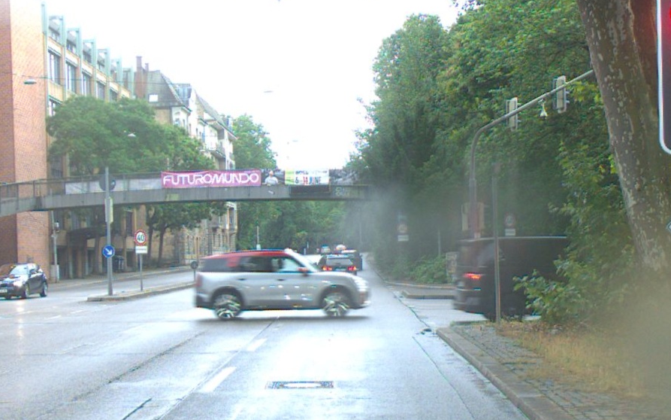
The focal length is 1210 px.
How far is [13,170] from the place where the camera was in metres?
78.0

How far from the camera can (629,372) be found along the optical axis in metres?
13.2

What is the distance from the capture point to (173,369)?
1674 centimetres

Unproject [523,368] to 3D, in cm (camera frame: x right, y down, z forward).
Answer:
(229, 183, 1470)

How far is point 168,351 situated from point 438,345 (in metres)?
4.49

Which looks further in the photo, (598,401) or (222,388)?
(222,388)

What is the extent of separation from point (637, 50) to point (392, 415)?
13.0 m

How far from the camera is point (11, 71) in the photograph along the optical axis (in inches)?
3081

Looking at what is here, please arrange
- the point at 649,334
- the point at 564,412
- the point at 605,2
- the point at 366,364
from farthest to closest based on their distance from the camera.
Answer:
the point at 605,2 > the point at 649,334 > the point at 366,364 > the point at 564,412

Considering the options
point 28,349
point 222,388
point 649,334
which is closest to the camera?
point 222,388

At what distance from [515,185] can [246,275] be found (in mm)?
40168

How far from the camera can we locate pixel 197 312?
29911 mm

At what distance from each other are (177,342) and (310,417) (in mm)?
10863

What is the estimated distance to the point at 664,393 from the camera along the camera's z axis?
1152cm

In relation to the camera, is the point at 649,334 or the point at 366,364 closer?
the point at 366,364

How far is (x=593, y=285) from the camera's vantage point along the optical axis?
21.1 meters

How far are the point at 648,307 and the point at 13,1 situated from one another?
64.6 meters

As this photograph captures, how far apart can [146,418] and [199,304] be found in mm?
18418

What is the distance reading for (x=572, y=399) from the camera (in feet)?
37.4

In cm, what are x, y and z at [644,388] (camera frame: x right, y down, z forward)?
(307, 169, 1194)

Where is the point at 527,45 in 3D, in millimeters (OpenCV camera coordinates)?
(8440, -6885, 53412)

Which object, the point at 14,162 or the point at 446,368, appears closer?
the point at 446,368

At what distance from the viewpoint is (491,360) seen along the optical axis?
16.1 m
